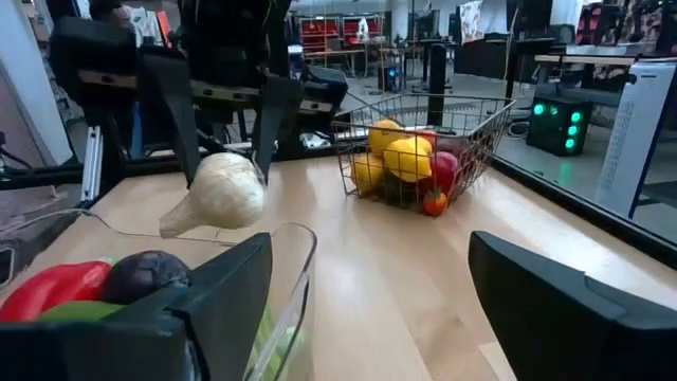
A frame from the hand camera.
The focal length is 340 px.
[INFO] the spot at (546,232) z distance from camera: 423 mm
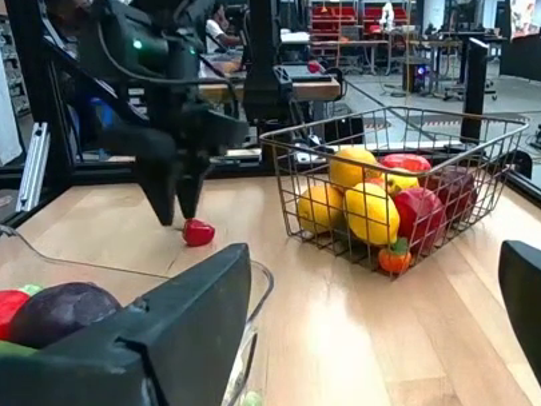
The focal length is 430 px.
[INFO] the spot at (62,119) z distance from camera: 714 mm
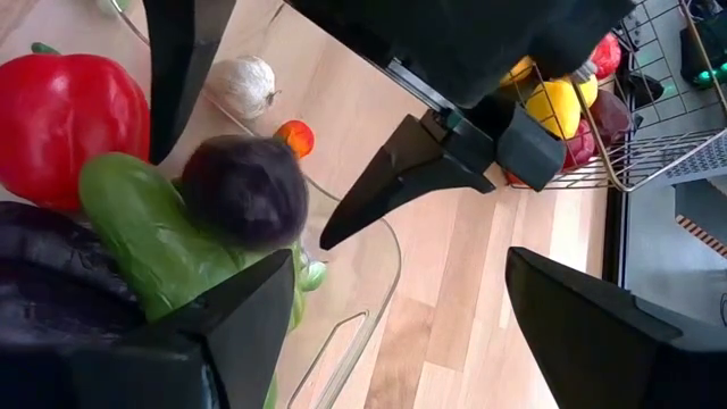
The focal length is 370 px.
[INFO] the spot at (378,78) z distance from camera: 373 mm
